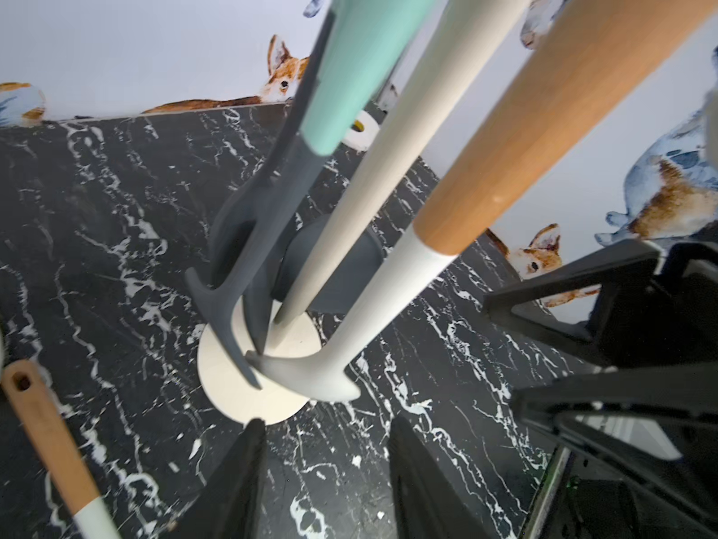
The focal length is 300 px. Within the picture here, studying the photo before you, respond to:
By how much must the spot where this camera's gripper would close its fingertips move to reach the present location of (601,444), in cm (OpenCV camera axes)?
(9.4, 0.9, 2.0)

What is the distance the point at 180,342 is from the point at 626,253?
357mm

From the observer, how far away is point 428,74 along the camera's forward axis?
9.8cm

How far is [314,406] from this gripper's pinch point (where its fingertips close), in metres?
0.263

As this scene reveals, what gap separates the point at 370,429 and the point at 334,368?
0.758ft

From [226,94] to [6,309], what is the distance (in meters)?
0.414

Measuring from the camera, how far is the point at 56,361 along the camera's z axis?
0.245 meters

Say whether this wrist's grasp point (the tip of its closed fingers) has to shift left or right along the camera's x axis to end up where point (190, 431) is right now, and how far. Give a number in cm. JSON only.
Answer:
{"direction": "left", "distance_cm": 15.0}

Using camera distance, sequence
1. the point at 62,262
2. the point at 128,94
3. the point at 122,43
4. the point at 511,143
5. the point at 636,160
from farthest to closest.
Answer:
the point at 636,160 → the point at 128,94 → the point at 122,43 → the point at 62,262 → the point at 511,143

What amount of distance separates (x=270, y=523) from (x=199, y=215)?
1.071 ft

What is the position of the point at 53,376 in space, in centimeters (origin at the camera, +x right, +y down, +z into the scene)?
(-27.0, 8.8, 24.1)

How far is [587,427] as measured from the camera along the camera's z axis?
11.6 cm

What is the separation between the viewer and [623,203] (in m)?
0.544

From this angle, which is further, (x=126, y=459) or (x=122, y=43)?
(x=122, y=43)

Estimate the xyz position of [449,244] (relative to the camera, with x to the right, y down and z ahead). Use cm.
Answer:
(2.5, -0.7, 8.8)

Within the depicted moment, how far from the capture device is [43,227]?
0.927 feet

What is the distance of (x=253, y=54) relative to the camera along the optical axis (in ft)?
1.550

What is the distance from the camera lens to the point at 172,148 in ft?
1.308

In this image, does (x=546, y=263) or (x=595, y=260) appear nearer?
(x=595, y=260)

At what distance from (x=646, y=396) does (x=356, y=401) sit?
29.4 centimetres

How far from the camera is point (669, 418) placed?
0.102 m

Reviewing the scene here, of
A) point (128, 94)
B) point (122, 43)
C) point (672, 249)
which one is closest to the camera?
point (672, 249)

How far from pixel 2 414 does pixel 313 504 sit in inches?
10.82

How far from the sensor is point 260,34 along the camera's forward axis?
45.6 cm

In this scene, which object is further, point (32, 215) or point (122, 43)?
point (122, 43)

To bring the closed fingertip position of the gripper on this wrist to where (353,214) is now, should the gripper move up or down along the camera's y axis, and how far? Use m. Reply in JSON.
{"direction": "up", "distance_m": 0.073}

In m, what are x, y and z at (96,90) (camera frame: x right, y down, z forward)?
(-0.346, -0.221, 0.358)
